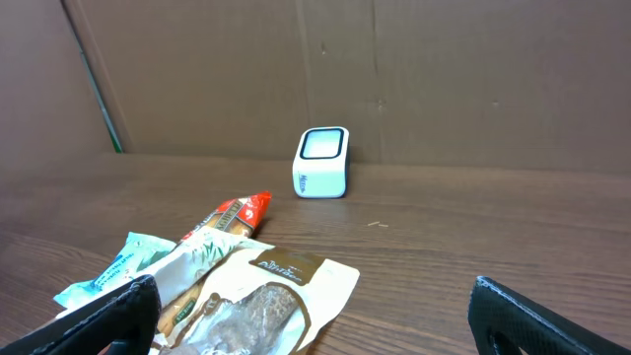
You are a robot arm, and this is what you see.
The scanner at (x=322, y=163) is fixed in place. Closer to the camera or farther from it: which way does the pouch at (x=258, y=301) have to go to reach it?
farther
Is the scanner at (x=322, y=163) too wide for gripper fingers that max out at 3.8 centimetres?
yes
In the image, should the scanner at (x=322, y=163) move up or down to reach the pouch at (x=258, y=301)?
down
